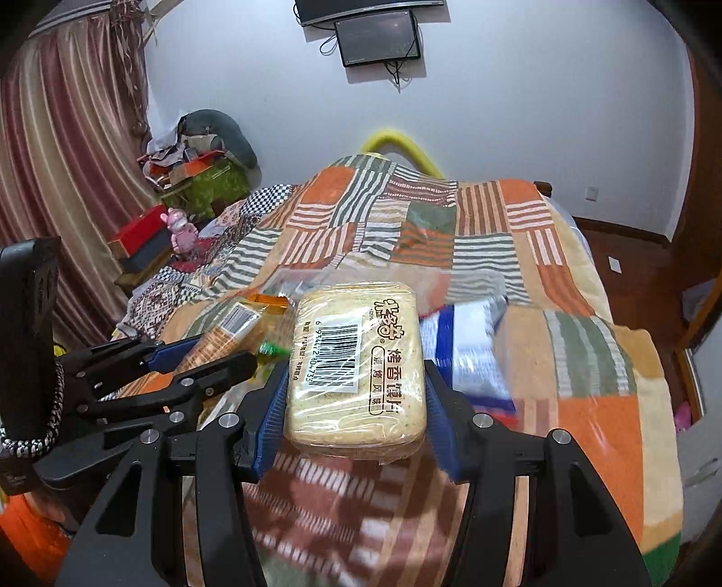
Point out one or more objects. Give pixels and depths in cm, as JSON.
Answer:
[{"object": "blue-and-white packet", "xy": [470, 351], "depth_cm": 14.6}, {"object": "patchwork blanket", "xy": [581, 288], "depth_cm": 35.0}]

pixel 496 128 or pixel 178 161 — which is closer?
pixel 496 128

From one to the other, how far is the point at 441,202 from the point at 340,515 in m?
0.648

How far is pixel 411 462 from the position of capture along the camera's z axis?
0.190 metres

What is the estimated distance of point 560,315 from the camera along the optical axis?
0.251 m

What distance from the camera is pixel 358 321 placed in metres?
0.115

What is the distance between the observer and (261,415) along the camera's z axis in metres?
0.081

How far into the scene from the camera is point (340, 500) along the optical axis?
0.571ft

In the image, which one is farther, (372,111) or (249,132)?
(249,132)

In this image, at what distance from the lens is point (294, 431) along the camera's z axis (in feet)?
0.302

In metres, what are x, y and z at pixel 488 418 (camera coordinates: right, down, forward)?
(0.042, 0.037, 0.074)

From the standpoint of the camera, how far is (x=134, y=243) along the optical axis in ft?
2.787

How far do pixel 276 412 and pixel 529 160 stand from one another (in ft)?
5.487

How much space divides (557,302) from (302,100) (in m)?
1.579

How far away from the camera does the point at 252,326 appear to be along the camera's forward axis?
154mm

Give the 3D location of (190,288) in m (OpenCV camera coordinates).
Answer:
(-0.466, -0.032, 0.708)

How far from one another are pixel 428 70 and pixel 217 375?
1.531m
